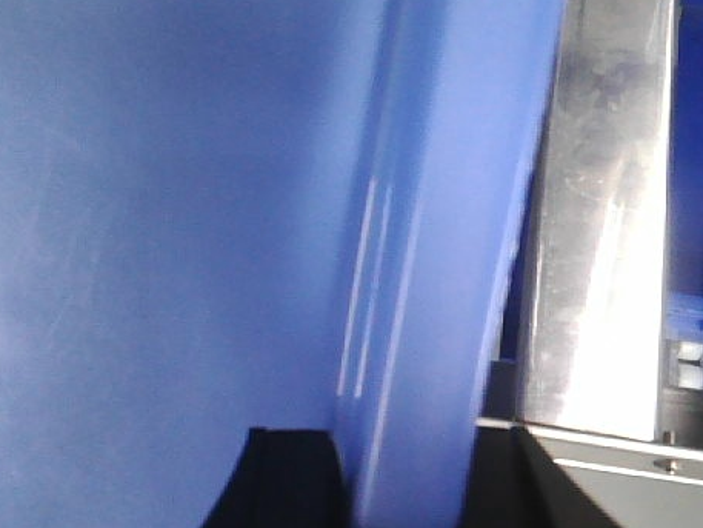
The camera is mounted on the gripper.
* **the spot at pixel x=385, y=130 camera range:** 0.178 meters
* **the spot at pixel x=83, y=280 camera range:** 0.171 meters
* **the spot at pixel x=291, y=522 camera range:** 0.085 meters
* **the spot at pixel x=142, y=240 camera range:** 0.171 meters
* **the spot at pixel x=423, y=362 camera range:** 0.092 meters
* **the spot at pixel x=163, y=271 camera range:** 0.171 meters
